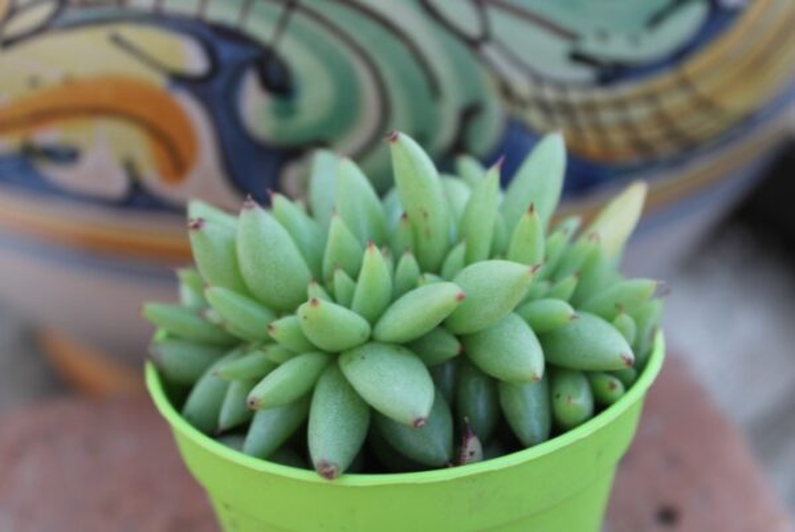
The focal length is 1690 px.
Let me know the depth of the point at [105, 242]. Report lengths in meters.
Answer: 0.378m.
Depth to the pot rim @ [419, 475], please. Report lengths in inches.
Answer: Maybe 10.3in.
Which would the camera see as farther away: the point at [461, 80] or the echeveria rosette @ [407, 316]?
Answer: The point at [461, 80] is the more distant one.
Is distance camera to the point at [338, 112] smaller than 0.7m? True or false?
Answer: True
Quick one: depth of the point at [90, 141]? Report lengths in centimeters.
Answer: The point at [90, 141] sits about 36.1cm away.
